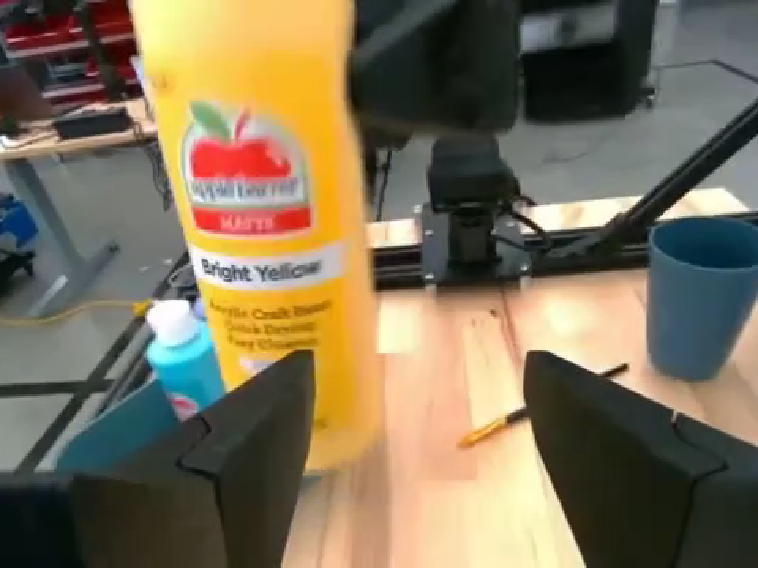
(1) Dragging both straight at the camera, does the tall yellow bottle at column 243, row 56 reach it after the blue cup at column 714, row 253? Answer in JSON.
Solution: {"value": "no"}
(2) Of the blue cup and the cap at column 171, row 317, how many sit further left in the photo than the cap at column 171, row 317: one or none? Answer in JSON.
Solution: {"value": "none"}
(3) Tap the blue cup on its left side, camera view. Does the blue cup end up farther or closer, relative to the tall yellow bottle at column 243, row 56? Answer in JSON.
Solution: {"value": "farther"}
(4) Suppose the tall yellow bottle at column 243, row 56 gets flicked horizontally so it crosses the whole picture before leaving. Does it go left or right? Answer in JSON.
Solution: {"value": "right"}
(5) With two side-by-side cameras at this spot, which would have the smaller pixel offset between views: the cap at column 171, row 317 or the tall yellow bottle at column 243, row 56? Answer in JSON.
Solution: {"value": "the cap"}
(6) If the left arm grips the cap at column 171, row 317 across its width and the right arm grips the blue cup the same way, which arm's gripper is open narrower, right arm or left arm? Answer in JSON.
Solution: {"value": "left arm"}
